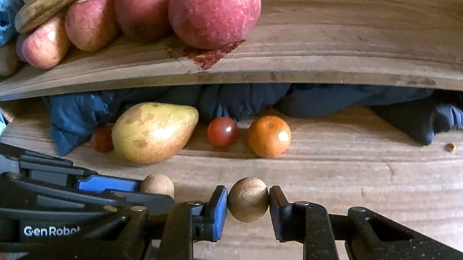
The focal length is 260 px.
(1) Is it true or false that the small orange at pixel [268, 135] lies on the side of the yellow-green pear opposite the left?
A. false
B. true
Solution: B
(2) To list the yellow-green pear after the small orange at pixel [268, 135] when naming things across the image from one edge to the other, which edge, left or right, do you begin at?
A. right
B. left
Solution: A
